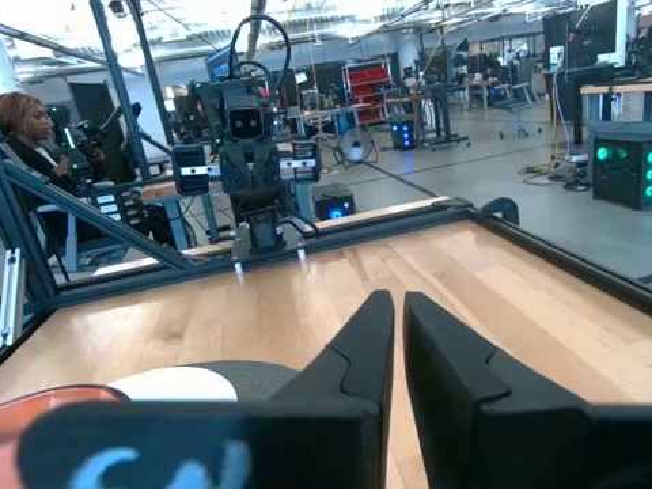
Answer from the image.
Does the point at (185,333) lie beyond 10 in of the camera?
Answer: Yes.
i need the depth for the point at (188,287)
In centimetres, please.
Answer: The camera sees the point at (188,287) at a depth of 73.0 cm.
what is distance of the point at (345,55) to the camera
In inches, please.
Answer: In camera coordinates, the point at (345,55) has a depth of 180.1 in.
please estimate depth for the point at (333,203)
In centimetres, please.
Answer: Looking through the camera, the point at (333,203) is about 257.4 cm away.
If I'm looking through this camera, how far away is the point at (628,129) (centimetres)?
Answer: The depth of the point at (628,129) is 279.7 cm.
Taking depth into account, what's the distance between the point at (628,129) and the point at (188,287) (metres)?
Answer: The Euclidean distance from the point at (628,129) to the point at (188,287) measures 3.172 m.
